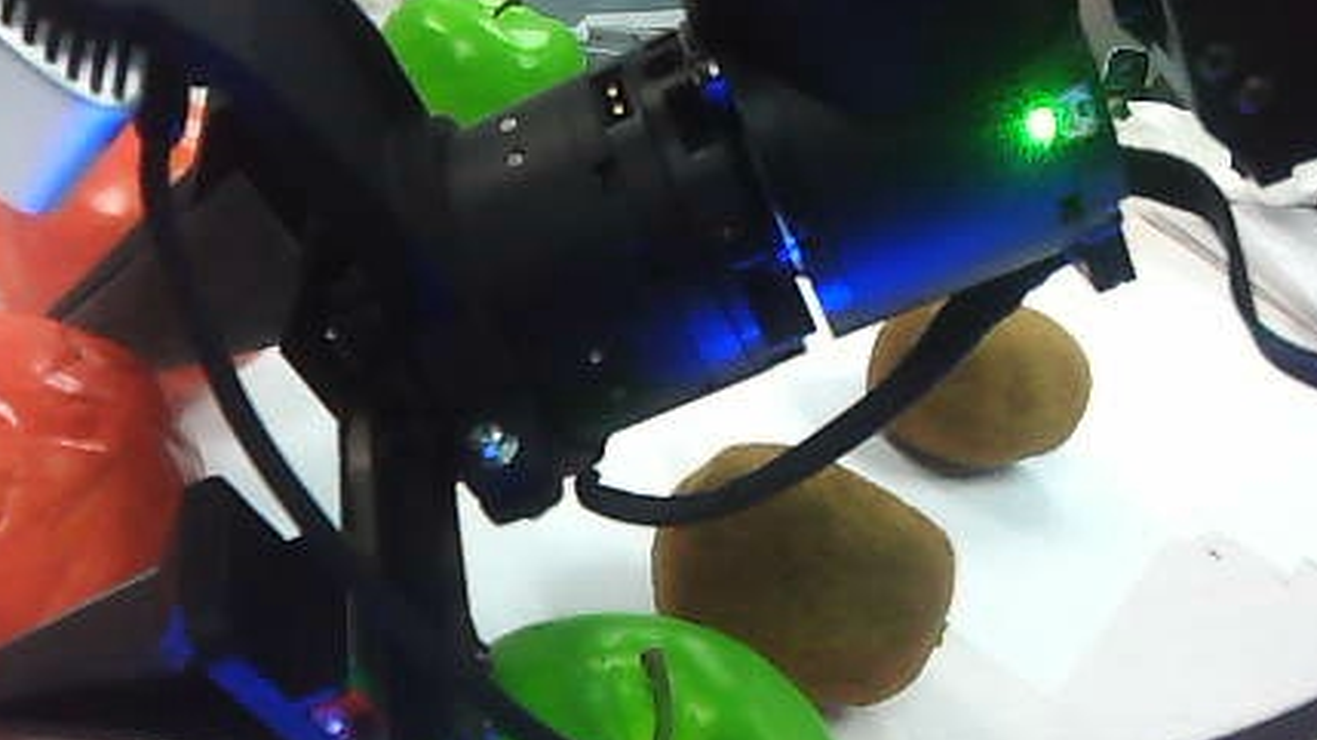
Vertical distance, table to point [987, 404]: 3.3 cm
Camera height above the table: 22.2 cm
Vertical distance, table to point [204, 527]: 10.0 cm
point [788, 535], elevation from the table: 4.8 cm
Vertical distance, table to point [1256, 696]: 0.0 cm
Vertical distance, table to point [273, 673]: 8.8 cm
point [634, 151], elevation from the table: 14.8 cm
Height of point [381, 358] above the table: 10.5 cm
